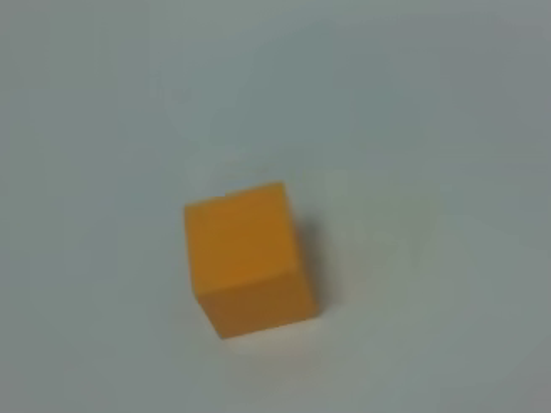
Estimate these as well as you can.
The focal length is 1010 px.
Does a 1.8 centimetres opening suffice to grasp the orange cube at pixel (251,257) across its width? Nope
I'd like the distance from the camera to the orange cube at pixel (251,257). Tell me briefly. 32.3 centimetres, roughly.
